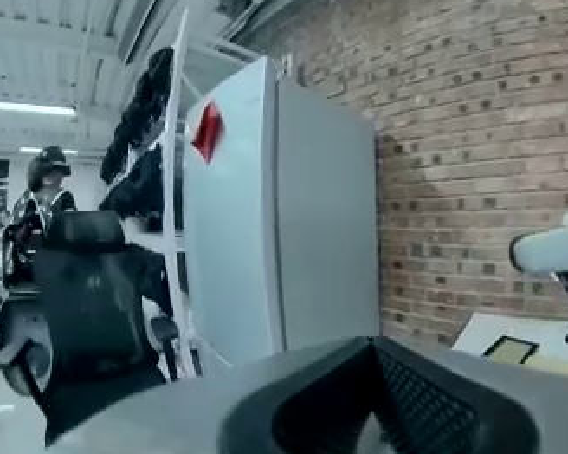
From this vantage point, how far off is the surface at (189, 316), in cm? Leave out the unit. 110.6
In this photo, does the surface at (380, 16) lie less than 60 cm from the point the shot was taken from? no
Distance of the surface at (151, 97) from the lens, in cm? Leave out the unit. 108.4
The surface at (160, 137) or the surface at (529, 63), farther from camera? surface at (160, 137)
